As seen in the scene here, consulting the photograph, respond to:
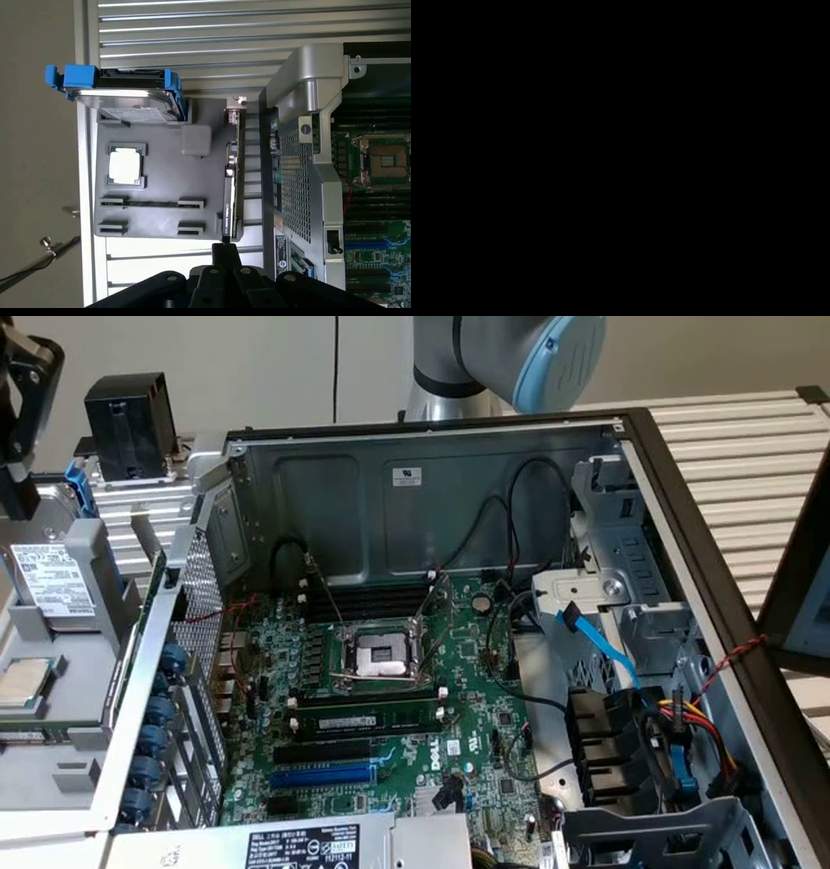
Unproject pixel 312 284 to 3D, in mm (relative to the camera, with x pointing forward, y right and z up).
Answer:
(97, 42, -49)

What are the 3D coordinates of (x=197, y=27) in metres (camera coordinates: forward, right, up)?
(0.384, -0.011, 0.199)

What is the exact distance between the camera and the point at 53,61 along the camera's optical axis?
1191 mm

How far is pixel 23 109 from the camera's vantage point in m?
1.179

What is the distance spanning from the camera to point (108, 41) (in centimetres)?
38.3

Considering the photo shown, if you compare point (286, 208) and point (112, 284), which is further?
point (112, 284)

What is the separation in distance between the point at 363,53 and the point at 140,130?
0.285m

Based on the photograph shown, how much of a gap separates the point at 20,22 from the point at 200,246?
4.731 ft

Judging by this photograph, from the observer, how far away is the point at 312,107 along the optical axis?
0.217m

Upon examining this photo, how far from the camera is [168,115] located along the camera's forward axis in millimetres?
304

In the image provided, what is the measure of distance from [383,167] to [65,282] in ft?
4.395

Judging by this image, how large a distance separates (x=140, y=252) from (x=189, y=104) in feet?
0.747

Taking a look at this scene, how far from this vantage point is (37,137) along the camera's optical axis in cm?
117.0

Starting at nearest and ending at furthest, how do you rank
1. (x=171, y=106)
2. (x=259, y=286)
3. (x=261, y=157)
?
1. (x=259, y=286)
2. (x=171, y=106)
3. (x=261, y=157)

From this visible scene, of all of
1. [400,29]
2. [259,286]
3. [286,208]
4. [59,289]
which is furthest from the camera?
[59,289]

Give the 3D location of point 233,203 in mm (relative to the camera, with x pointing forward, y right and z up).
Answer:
(291, 33, -54)

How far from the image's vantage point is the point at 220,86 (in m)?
0.380

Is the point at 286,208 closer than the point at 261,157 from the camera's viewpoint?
Yes

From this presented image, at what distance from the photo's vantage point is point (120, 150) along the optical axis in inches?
14.20

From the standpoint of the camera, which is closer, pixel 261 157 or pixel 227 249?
pixel 227 249

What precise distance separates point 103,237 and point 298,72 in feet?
1.109

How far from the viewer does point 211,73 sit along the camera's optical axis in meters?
0.381

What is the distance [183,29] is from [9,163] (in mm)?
1200
